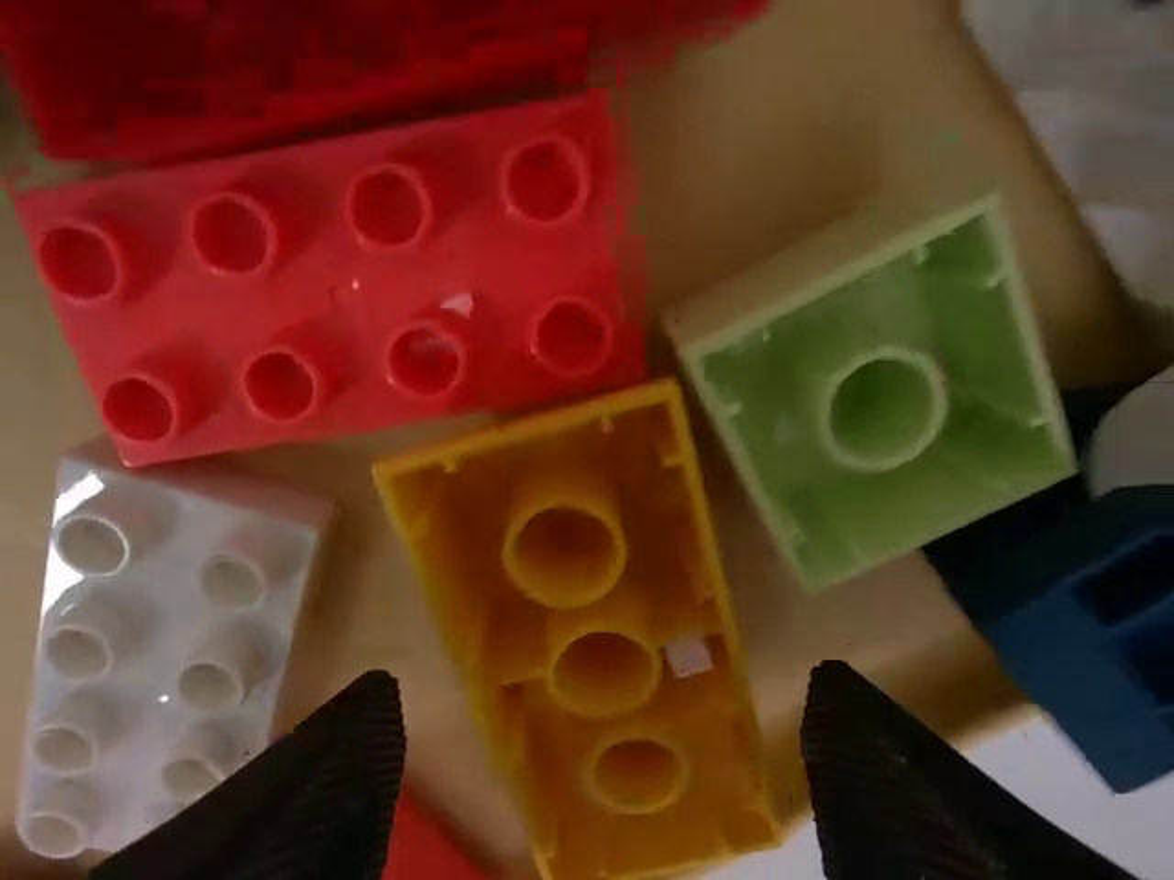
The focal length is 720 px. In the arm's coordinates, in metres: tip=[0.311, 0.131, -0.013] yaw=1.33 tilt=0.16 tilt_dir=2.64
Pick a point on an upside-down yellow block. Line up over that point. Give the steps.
Upside-down yellow block: at (626, 668)
Spot straight below the gripper: (606, 706)
Offset right in the picture ≈ 0.002 m
Offset up in the picture ≈ 0.009 m
Picture right, in the arm's axes = (cos(yaw), sin(yaw)) = (cos(1.33), sin(1.33)) = (0.238, 0.971)
Picture up, in the arm's axes = (-sin(yaw), cos(yaw)) = (-0.971, 0.238)
Move = offset right × picture right + offset up × picture up = 0.002 × (0.238, 0.971) + 0.009 × (-0.971, 0.238) = (-0.008, 0.004) m
Goal = tip + move = (0.311, 0.131) + (-0.008, 0.004) = (0.303, 0.135) m
Length of the move = √((-0.008)² + 0.004²) = 0.009 m
Lined up before the move (within 0.02 m)? 0.009 < 0.02, so yes
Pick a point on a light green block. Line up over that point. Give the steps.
Light green block: at (885, 393)
Spot straight below the gripper: (606, 706)
Offset right in the picture ≈ 0.030 m
Offset up in the picture ≈ 0.044 m
Picture right, in the arm's axes = (cos(yaw), sin(yaw)) = (cos(1.33), sin(1.33)) = (0.238, 0.971)
Picture up, in the arm's axes = (-sin(yaw), cos(yaw)) = (-0.971, 0.238)
Move = offset right × picture right + offset up × picture up = 0.030 × (0.238, 0.971) + 0.044 × (-0.971, 0.238) = (-0.036, 0.040) m
Goal = tip + move = (0.311, 0.131) + (-0.036, 0.040) = (0.275, 0.171) m
Length of the move = √((-0.036)² + 0.040²) = 0.054 m
Lined up before the move (within 0.02 m)? 0.054 ≥ 0.02, so no
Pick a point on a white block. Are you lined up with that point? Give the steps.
White block: at (156, 640)
Spot straight below the gripper: (606, 706)
Offset right in the picture ≈ -0.061 m
Offset up in the picture ≈ 0.009 m
Picture right, in the arm's axes = (cos(yaw), sin(yaw)) = (cos(1.33), sin(1.33)) = (0.238, 0.971)
Picture up, in the arm's axes = (-sin(yaw), cos(yaw)) = (-0.971, 0.238)
Move = offset right × picture right + offset up × picture up = -0.061 × (0.238, 0.971) + 0.009 × (-0.971, 0.238) = (-0.023, -0.057) m
Goal = tip + move = (0.311, 0.131) + (-0.023, -0.057) = (0.288, 0.074) m
Length of the move = √((-0.023)² + (-0.057)²) = 0.061 m
Lined up (within 0.02 m)? 0.061 ≥ 0.02, so no
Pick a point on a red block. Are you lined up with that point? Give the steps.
Red block: at (351, 277)
Spot straight below the gripper: (606, 706)
Offset right in the picture ≈ -0.028 m
Offset up in the picture ≈ 0.056 m
Picture right, in the arm's axes = (cos(yaw), sin(yaw)) = (cos(1.33), sin(1.33)) = (0.238, 0.971)
Picture up, in the arm's axes = (-sin(yaw), cos(yaw)) = (-0.971, 0.238)
Move = offset right × picture right + offset up × picture up = -0.028 × (0.238, 0.971) + 0.056 × (-0.971, 0.238) = (-0.061, -0.014) m
Goal = tip + move = (0.311, 0.131) + (-0.061, -0.014) = (0.250, 0.117) m
Length of the move = √((-0.061)² + (-0.014)²) = 0.063 m
Lined up (within 0.02 m)? 0.063 ≥ 0.02, so no
